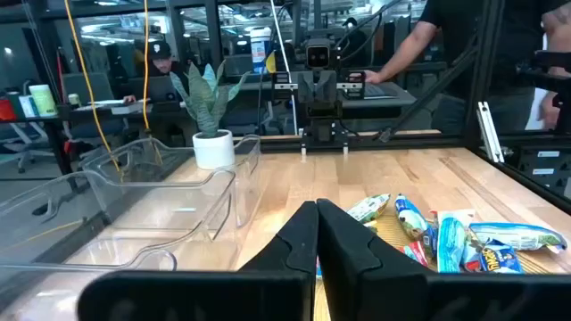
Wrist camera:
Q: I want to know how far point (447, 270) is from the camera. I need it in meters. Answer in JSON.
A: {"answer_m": 0.297}
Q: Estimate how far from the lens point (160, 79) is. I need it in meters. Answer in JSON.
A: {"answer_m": 2.346}
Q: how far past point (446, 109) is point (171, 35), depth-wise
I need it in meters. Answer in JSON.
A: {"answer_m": 2.156}
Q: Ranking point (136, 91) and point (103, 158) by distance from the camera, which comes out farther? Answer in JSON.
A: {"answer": "point (136, 91)"}
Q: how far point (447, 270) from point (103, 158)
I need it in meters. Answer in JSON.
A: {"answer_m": 0.518}
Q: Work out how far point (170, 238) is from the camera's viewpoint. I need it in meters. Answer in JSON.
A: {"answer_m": 0.431}
